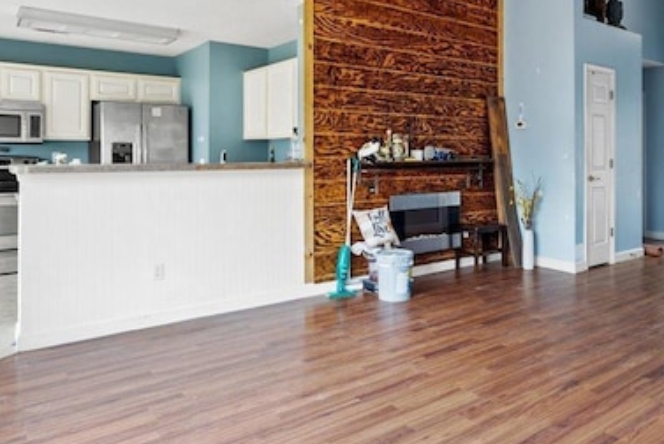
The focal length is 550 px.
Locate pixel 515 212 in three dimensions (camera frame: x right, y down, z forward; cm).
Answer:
(201, -11, 578)

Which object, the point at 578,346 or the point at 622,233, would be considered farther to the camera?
the point at 622,233

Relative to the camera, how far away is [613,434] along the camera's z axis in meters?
2.15

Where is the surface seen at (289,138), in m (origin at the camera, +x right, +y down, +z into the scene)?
(-0.50, -1.05, 6.91)

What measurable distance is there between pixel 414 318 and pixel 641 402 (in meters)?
1.73

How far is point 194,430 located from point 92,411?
57 centimetres

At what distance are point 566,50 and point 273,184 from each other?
3250mm

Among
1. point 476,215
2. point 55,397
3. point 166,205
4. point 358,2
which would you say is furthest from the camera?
point 476,215

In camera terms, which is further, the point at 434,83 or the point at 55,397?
the point at 434,83

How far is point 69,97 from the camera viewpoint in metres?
7.05

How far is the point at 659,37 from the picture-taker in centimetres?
699

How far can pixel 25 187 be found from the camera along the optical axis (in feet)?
11.4

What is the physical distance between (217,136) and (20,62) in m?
2.42

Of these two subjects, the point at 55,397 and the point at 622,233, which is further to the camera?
the point at 622,233

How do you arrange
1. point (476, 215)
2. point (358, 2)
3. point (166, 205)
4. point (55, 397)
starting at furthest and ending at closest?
point (476, 215) → point (358, 2) → point (166, 205) → point (55, 397)

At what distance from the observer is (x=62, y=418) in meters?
2.62

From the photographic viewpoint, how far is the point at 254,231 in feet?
14.4

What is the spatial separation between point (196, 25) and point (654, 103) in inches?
246

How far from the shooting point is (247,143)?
7.59m

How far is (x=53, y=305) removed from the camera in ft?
11.9

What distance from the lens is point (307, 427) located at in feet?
7.84

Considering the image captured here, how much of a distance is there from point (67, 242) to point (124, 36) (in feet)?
12.0

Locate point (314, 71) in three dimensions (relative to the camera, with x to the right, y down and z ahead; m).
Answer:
(-0.13, -1.25, 4.53)
